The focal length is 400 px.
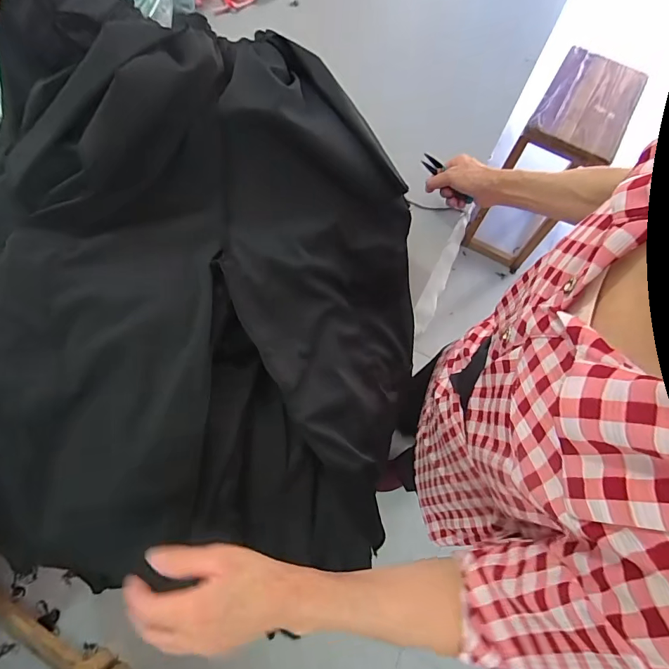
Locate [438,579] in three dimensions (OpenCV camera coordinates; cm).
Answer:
(8.5, 20.1, 32.9)

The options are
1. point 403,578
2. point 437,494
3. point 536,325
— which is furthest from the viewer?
point 437,494

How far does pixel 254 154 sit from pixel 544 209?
36.3cm

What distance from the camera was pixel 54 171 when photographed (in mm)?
381

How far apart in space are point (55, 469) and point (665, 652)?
42.8 centimetres

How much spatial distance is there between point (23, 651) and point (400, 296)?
1324mm

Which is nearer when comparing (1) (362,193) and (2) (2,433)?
(2) (2,433)

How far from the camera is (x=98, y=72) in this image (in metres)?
0.356

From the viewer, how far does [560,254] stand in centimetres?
29.1

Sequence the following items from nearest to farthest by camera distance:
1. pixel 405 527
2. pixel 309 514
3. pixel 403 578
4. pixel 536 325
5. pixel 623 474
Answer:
pixel 623 474 → pixel 536 325 → pixel 403 578 → pixel 309 514 → pixel 405 527

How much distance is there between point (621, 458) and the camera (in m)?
0.186

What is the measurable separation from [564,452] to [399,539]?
3.188 ft

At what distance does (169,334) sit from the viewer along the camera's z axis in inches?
15.12

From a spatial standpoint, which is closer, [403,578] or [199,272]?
[403,578]

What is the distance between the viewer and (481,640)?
0.297 meters

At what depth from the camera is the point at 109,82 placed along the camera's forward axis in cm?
35.2

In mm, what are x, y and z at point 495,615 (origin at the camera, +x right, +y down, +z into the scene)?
(113, 197, 280)

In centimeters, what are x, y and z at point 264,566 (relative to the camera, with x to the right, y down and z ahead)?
(-5.5, 18.2, 31.5)

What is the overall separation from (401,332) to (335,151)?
254 mm

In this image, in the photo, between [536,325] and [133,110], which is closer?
[536,325]

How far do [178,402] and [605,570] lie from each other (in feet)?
1.121

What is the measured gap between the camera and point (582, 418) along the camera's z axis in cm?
19.3

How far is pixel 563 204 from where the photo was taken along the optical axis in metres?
0.487
